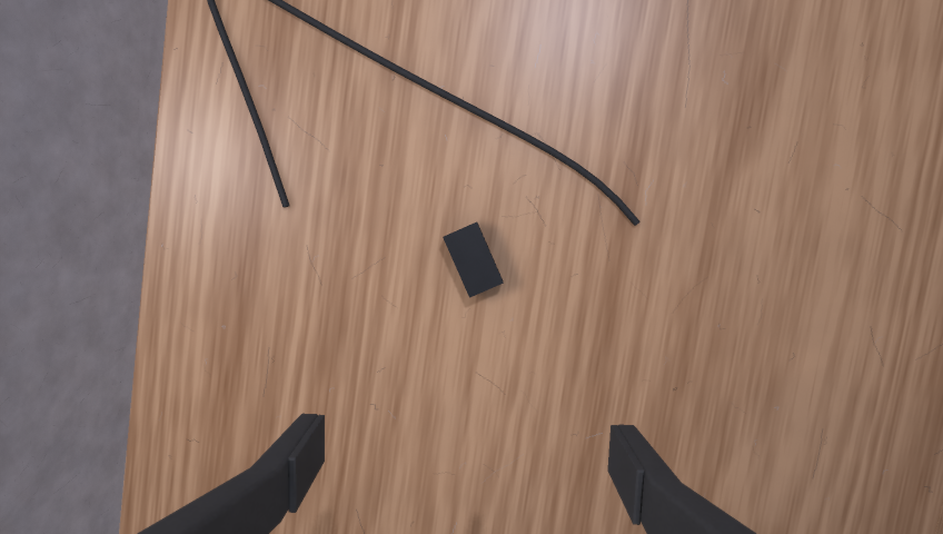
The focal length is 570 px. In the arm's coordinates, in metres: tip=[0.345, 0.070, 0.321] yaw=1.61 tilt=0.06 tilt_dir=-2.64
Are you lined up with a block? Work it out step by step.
Block: pixel (473, 259)
Where the gripper would land: (480, 309)
Offset right in the image ≈ -0.006 m
Offset up in the image ≈ 0.034 m
Image right, in the arm's axes = (cos(yaw), sin(yaw)) = (cos(1.61), sin(1.61)) = (-0.039, 0.999)
Image up, in the arm's axes = (-sin(yaw), cos(yaw)) = (-0.999, -0.039)
Move = offset right × image right + offset up × image up = -0.006 × (-0.039, 0.999) + 0.034 × (-0.999, -0.039) = (-0.034, -0.007) m
Goal = tip + move = (0.345, 0.070) + (-0.034, -0.007) = (0.311, 0.063) m
Length of the move = √((-0.034)² + (-0.007)²) = 0.035 m
Lined up (within 0.02 m)? 0.035 ≥ 0.02, so no
